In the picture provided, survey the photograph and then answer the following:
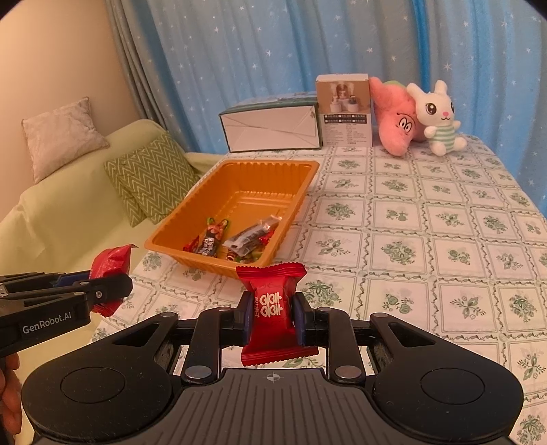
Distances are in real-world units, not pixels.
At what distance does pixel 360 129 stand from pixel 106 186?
1.195 meters

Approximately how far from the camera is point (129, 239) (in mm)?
1104

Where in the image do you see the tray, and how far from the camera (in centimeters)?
(274, 166), 48.6 centimeters

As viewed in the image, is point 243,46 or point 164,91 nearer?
point 243,46

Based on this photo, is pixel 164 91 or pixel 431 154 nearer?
pixel 431 154

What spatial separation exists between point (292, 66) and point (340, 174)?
0.599 m

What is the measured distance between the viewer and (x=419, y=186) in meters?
0.438

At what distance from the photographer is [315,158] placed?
1.976 feet

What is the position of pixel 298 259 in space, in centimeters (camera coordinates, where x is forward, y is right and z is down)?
(37.6, 3.9, 3.3)

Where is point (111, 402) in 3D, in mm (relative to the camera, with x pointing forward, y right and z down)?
(40, -36, 37)

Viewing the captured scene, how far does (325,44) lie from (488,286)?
0.858 metres

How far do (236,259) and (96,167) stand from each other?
3.720 feet

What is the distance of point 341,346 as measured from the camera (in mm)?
69

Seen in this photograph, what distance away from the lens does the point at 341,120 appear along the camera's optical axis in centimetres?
58.4

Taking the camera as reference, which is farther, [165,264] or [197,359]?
[165,264]

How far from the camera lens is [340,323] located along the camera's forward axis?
0.274 ft

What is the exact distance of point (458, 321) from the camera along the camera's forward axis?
0.240 metres

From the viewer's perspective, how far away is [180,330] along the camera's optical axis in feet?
0.275
